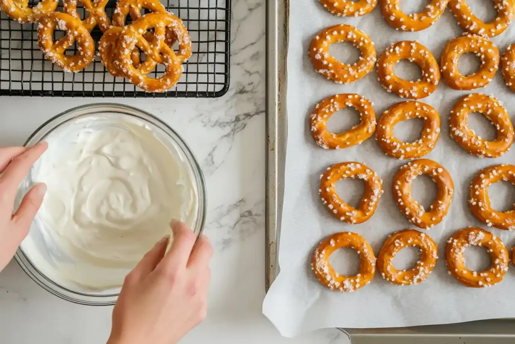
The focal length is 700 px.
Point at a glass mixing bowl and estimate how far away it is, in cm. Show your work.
Location: (36, 228)
Endpoints: (39, 284), (153, 115)
Span in pixels = sqrt((153 - 39)**2 + (284 - 115)**2) = 204 px
True span ~ 22.0 cm
Distance = focal length * true span / span in pixels = 700 * 22.0 / 204 = 75.5 cm
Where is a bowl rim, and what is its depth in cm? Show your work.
Location: (159, 124)
Endpoints: (52, 292), (154, 116)
Span in pixels = sqrt((154 - 52)**2 + (292 - 116)**2) = 203 px
True span ~ 22.0 cm
Distance = focal length * true span / span in pixels = 700 * 22.0 / 203 = 75.9 cm
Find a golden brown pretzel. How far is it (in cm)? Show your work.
Location: (154, 50)
Endpoints: (147, 90), (160, 13)
Span in pixels = sqrt((160 - 147)**2 + (90 - 13)**2) = 78 px
True span ~ 8.6 cm
Distance = focal length * true span / span in pixels = 700 * 8.6 / 78 = 77.2 cm
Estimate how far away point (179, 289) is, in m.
0.653
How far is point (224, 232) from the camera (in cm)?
82.4
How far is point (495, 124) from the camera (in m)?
0.824
